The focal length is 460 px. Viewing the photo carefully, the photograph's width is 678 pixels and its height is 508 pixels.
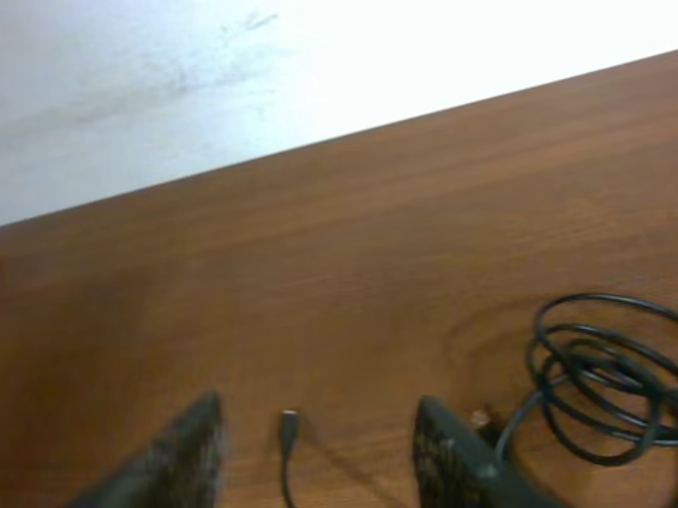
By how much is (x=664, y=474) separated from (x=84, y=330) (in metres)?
0.547

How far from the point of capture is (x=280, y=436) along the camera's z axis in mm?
380

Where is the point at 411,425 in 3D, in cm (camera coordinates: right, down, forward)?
(5.7, 13.5, 36.2)

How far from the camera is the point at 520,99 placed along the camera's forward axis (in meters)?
0.582

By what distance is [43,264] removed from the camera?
1.984 feet

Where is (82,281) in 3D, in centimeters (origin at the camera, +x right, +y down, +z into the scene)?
(-32.1, 3.5, 56.3)

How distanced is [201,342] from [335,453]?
182 millimetres

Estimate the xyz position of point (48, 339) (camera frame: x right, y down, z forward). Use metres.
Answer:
(-0.334, 0.098, 0.515)

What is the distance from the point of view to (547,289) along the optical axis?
0.409 m

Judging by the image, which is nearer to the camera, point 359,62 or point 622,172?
point 622,172

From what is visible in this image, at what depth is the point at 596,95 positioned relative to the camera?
553 millimetres

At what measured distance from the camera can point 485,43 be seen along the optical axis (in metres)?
0.542

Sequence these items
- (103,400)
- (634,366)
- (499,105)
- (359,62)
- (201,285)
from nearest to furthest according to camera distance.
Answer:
(634,366) < (103,400) < (201,285) < (359,62) < (499,105)

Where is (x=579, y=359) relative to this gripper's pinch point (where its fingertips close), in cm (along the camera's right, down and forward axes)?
(18.1, 4.4, 24.6)

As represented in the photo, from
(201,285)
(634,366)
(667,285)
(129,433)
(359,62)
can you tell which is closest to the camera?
(634,366)

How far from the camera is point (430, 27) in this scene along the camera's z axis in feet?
1.717

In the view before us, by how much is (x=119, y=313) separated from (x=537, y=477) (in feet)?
1.449

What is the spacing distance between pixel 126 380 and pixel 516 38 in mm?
575

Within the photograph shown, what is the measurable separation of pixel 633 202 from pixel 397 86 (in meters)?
0.294

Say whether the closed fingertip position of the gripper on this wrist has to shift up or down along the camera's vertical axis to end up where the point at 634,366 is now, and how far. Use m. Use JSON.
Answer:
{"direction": "down", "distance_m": 0.045}

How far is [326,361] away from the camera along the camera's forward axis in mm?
415

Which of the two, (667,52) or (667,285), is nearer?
(667,285)

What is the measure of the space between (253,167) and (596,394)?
47.6 centimetres

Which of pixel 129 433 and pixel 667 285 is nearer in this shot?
pixel 667 285

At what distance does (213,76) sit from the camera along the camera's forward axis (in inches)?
21.36

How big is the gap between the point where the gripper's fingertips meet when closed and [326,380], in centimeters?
31.8

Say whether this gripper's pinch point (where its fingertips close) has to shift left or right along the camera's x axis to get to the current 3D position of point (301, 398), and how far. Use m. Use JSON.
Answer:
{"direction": "left", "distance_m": 0.029}
